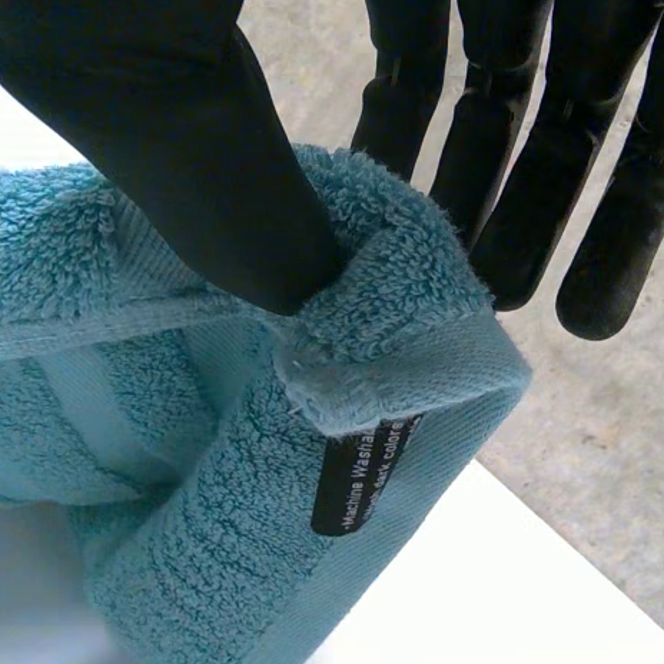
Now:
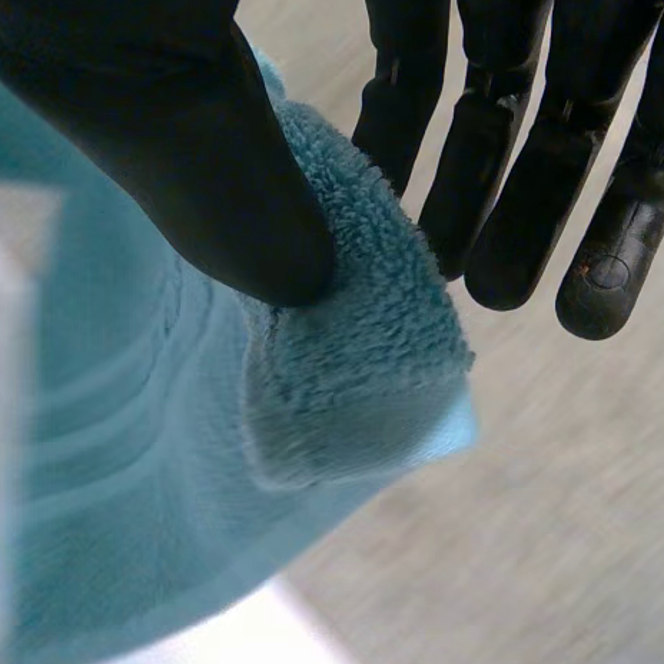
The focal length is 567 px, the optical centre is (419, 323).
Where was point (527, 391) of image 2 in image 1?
out of view
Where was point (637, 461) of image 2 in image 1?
out of view
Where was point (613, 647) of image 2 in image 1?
out of view
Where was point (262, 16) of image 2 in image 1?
out of view
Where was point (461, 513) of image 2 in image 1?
out of view
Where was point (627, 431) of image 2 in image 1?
out of view
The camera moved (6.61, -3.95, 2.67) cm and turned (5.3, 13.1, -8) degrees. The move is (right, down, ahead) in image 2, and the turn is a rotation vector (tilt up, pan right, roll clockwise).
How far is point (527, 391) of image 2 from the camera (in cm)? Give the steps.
Match in image 1: out of view, so can't triangulate
Depth by eye ≈ 59.8 cm
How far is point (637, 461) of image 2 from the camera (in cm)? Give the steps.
Match in image 1: out of view, so can't triangulate
Depth by eye ≈ 58.9 cm
